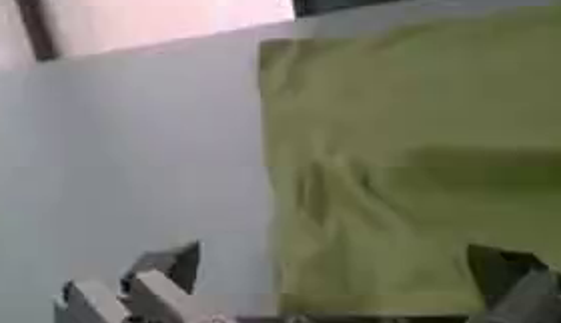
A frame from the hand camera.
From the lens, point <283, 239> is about 28.1 cm away.
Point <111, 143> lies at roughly 39.8 cm from the camera.
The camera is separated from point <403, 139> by 33.6 cm.
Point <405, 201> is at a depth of 29.2 cm.
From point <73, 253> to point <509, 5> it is 35.5 cm.
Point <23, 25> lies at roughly 173.2 cm from the camera.
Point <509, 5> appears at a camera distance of 48.1 cm.
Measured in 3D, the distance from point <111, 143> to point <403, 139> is 17.5 cm.
